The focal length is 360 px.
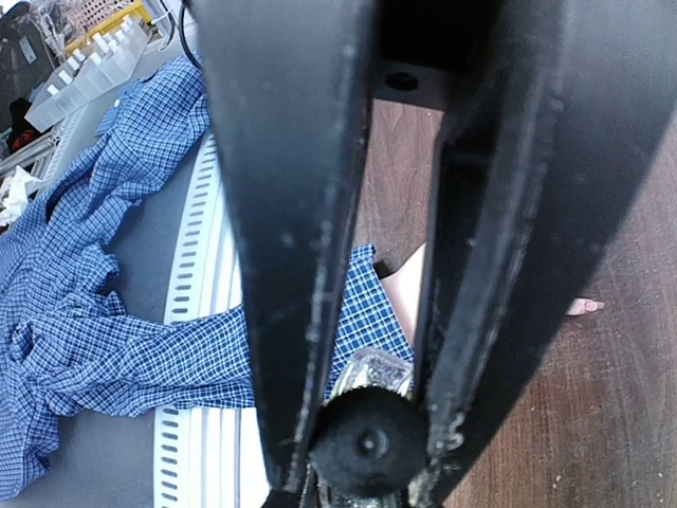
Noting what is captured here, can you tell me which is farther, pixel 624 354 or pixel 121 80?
pixel 121 80

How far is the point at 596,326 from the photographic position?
0.709ft

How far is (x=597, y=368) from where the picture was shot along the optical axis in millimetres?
204

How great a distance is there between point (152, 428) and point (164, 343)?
0.089 m

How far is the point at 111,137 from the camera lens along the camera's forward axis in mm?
335

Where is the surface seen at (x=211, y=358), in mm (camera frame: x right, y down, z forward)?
(-91, 73, 228)

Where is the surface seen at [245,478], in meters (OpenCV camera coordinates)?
(-0.073, 0.170, 0.225)

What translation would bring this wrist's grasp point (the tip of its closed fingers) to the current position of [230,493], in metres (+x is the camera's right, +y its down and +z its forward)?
(-0.088, 0.130, 0.129)

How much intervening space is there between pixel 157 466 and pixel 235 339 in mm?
153

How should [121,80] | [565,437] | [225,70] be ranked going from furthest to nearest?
[121,80]
[565,437]
[225,70]

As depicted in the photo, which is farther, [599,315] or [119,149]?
[119,149]

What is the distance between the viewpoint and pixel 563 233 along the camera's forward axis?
1.06 inches

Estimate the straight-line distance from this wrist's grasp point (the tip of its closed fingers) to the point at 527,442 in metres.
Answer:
0.178

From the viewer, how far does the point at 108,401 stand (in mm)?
250

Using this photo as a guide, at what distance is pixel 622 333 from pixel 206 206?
1.251 ft

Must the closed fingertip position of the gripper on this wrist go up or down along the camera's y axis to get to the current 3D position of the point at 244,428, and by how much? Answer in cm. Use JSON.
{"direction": "down", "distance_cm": 7.9}

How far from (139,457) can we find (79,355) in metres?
0.104

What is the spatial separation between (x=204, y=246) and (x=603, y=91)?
330mm

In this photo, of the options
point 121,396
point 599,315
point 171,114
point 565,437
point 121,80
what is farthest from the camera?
point 121,80

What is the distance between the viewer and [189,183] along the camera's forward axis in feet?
1.164

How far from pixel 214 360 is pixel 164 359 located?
5.0 cm

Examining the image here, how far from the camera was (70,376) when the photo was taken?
0.729ft

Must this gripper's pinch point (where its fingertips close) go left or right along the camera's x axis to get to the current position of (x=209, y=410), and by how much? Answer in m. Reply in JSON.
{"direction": "left", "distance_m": 0.107}

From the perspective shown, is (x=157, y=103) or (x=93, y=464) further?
(x=157, y=103)

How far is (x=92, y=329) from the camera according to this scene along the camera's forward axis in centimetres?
25.1

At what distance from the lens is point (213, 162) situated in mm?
358

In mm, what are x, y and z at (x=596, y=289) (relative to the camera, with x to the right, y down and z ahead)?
(193, 29, 226)
